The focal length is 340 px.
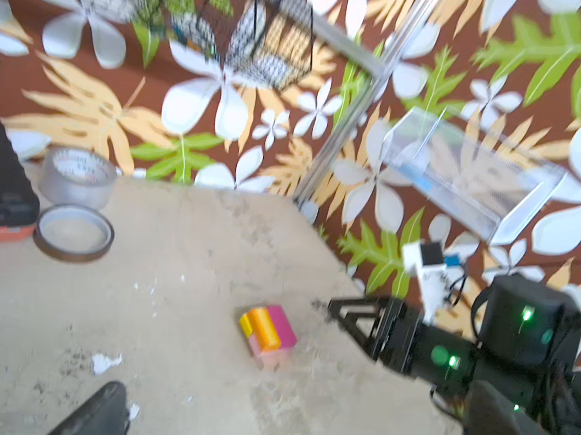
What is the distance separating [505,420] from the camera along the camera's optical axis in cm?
7.9

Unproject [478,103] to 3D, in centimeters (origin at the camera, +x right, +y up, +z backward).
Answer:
(38.6, 22.0, -69.0)

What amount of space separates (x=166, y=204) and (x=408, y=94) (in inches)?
23.28

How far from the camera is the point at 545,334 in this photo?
0.29m

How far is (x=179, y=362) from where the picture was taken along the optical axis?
42.6cm

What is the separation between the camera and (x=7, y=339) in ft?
1.14

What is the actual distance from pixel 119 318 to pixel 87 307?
3.7 cm

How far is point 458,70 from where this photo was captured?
28.40 inches

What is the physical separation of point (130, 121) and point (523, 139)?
2.365ft

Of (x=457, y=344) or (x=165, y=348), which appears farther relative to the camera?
(x=165, y=348)

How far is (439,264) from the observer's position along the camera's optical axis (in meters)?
0.39

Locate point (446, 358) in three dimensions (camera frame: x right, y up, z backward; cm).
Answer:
(15.5, -13.1, -34.1)

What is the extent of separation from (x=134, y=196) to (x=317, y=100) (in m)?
0.46

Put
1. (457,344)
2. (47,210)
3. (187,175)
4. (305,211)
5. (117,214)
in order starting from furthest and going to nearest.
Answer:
(305,211)
(187,175)
(117,214)
(47,210)
(457,344)

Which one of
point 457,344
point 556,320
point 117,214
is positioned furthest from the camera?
point 117,214

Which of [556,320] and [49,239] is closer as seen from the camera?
[556,320]

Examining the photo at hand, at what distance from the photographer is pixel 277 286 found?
0.64m

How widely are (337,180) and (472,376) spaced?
0.66 m

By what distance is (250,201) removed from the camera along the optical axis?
0.81m

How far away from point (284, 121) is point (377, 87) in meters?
0.25

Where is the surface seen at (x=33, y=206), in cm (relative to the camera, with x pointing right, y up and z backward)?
(-30.2, 1.3, -41.0)

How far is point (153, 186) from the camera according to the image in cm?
65.5

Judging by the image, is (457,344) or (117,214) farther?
(117,214)
